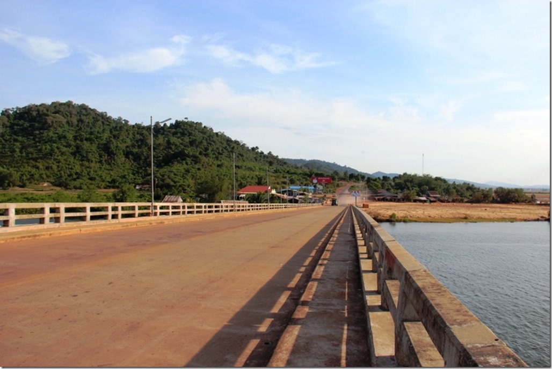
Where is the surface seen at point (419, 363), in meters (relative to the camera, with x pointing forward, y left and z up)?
(2.66, -0.90, -1.13)

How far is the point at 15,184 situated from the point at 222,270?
84.5 metres

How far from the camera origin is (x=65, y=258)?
33.3 feet

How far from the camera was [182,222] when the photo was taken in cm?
2670

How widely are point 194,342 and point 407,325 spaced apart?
2704 millimetres

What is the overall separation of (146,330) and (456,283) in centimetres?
1881

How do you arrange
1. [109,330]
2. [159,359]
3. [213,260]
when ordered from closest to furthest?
[159,359], [109,330], [213,260]

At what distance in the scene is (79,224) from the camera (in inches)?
733

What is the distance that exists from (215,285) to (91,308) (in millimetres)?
2412

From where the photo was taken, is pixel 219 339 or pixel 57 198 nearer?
pixel 219 339

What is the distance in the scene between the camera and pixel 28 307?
5953 mm

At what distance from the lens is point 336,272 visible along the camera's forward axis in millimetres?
9500

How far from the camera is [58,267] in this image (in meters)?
9.00

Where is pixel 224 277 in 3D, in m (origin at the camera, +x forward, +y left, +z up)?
(8.70, 1.07, -1.91)

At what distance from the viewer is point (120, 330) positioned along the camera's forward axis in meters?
5.15

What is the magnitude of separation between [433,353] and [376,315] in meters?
2.24

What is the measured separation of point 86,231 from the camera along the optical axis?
17.0m

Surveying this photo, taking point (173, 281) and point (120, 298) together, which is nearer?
point (120, 298)

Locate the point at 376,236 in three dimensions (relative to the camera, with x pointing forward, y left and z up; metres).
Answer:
(6.92, -1.65, -0.85)

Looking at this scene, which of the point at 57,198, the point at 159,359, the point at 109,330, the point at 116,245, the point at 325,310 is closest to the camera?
the point at 159,359

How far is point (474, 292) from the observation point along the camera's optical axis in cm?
1892

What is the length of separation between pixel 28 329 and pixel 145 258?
17.9ft

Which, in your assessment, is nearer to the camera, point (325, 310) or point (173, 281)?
point (325, 310)
